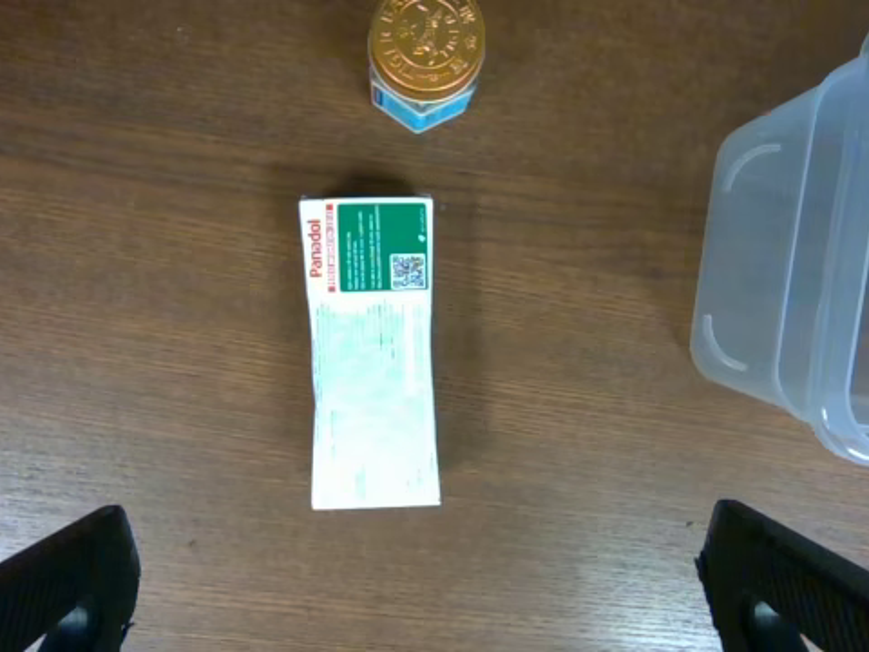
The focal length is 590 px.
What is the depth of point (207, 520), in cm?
25.6
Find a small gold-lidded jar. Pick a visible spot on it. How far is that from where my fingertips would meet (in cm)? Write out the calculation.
Where the fingertips would meet: at (419, 536), depth ~ 9.5 cm
Small gold-lidded jar: at (426, 38), depth ~ 19.8 cm
Forward = object depth - fingertip depth = 19.8 - 9.5 = 10.3 cm
Right of the fingertips ~ 0.1 cm
Down from the fingertips ~ -13.2 cm
Distance = sqrt(forward**2 + right**2 + down**2) = sqrt(10.3**2 + 0.1**2 + (-13.2)**2) = 16.7 cm
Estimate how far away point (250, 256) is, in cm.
24.9
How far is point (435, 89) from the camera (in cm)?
20.2
